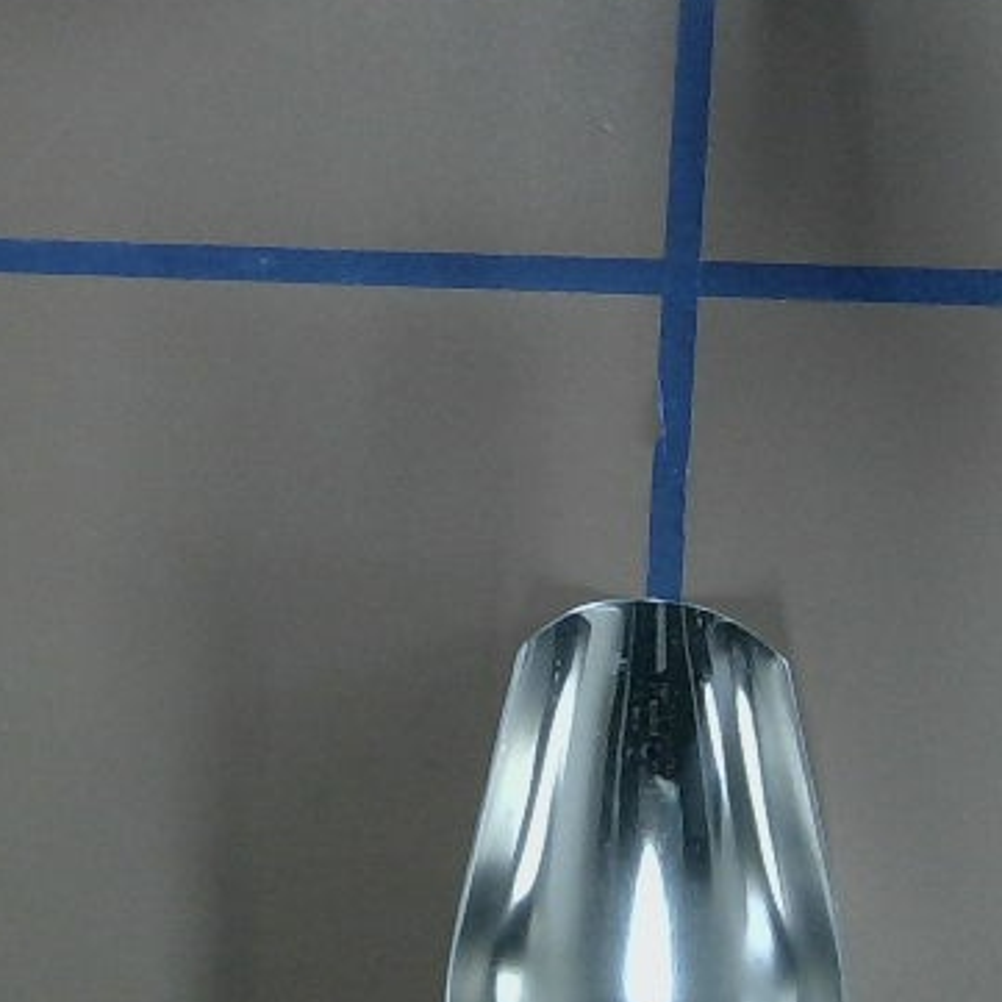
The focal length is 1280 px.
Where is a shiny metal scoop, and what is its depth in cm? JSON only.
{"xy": [648, 914], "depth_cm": 32.5}
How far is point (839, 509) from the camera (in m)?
0.35
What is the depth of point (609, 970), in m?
0.32
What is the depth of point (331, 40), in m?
0.37
